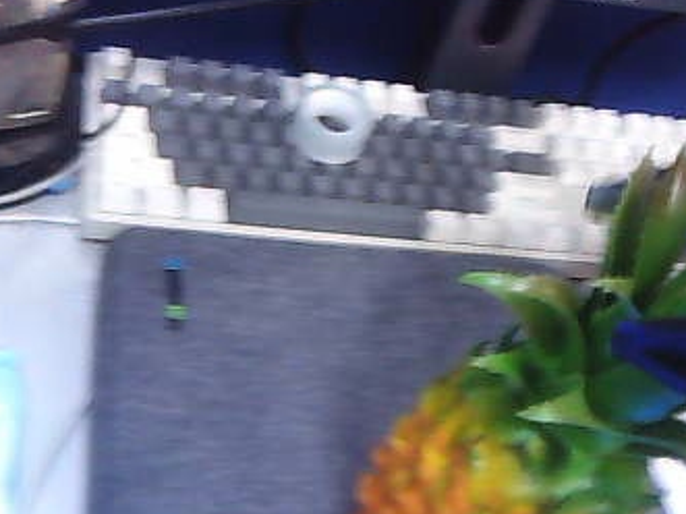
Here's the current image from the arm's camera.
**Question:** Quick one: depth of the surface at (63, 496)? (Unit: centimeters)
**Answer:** Around 39.6 centimeters.

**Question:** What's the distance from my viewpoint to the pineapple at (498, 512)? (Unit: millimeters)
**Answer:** Roughly 305 millimeters.

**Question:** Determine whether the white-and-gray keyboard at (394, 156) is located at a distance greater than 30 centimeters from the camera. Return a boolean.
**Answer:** true

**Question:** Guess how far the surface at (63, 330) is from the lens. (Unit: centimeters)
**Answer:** Roughly 46.7 centimeters from the viewpoint.

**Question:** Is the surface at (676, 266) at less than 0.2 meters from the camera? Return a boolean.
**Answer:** false

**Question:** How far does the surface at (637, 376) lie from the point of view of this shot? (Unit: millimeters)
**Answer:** About 276 millimeters.

